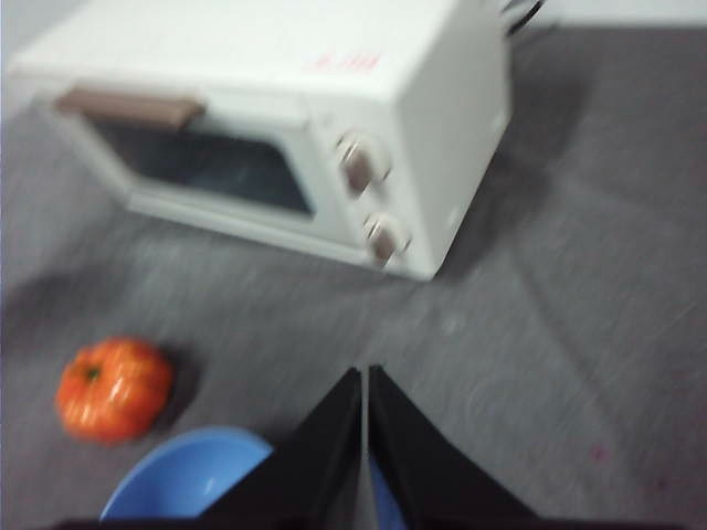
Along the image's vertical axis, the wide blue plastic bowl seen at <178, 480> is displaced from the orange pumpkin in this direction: down.
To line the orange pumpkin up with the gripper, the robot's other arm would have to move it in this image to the right.
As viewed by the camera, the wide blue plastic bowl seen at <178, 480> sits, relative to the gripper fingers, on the left.
